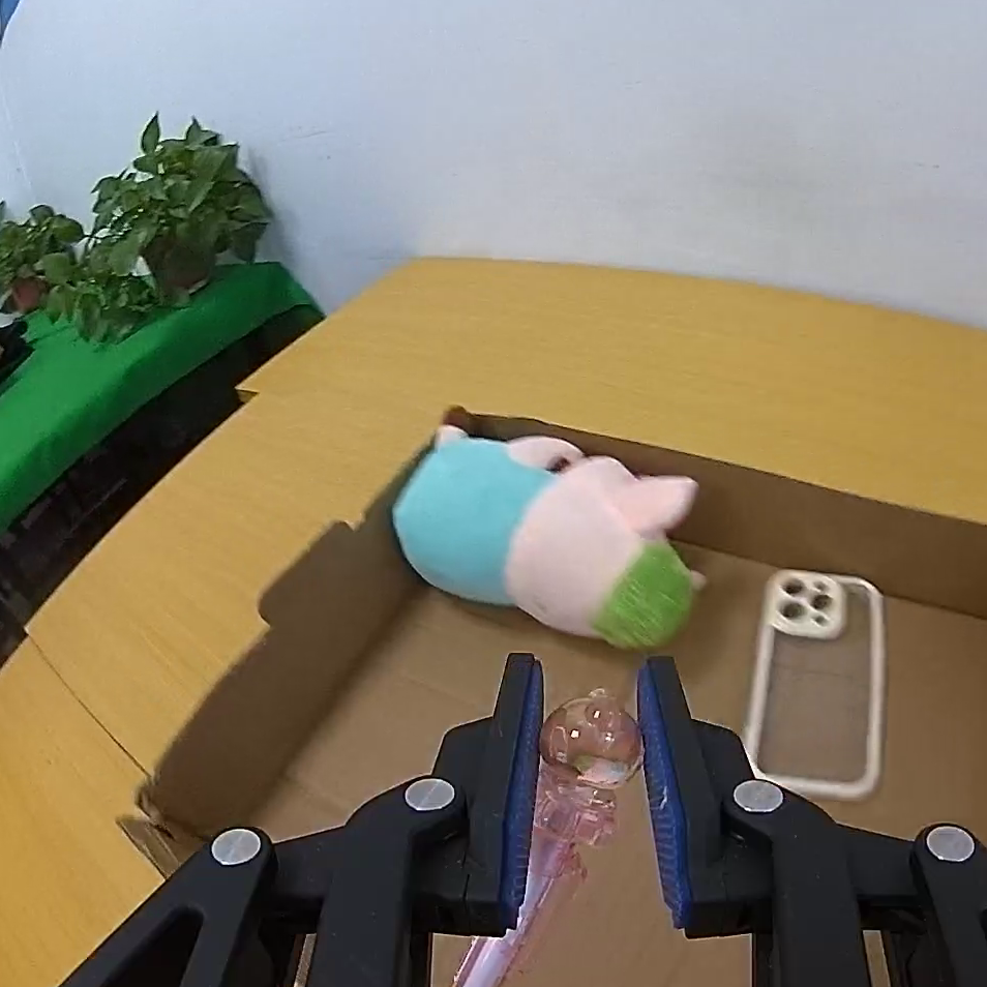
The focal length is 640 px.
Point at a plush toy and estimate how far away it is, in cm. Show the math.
Pixel: (537, 527)
Edges: (404, 488), (700, 577)
Apparent span = √((700 - 404)² + (577 - 488)²) = 309 px
Physical span ≈ 18.3 cm
Distance = focal length × physical span / apparent span = 640 × 18.3 / 309 = 37.9 cm
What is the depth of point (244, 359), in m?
1.114
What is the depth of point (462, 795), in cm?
7.8
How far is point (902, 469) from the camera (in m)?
0.480
